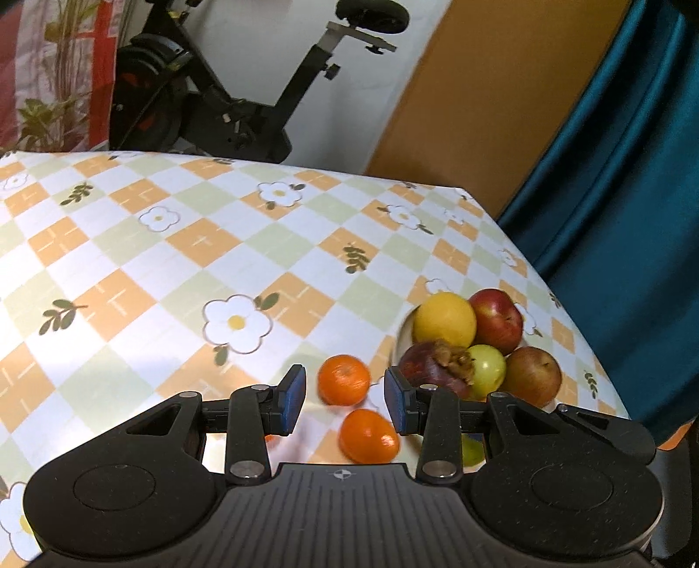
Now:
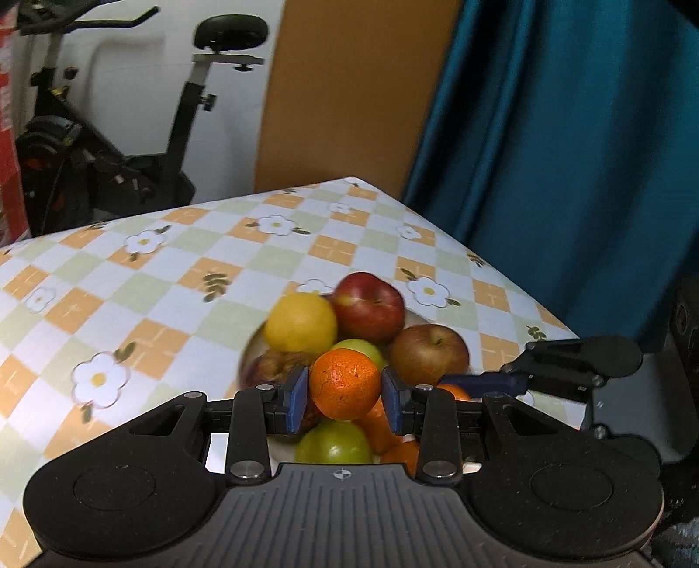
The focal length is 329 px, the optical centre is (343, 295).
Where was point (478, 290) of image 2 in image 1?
[555, 328]
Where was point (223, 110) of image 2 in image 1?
[335, 81]
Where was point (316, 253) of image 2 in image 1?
[438, 255]
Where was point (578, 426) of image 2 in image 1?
hidden
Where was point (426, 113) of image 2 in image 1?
[542, 153]
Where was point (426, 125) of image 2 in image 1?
[538, 163]
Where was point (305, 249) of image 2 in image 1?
[429, 248]
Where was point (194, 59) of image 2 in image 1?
[328, 26]
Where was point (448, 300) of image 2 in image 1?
[534, 330]
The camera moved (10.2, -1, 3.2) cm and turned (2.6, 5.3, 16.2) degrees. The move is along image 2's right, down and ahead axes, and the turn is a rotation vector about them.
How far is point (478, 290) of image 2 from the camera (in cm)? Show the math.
Match in image 1: (555, 328)
Lens distortion: too large to triangulate
Depth by eye: about 40.6 cm
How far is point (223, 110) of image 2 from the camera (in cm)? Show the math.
Match in image 1: (335, 81)
Lens distortion: too large to triangulate
Depth by eye: about 96.8 cm
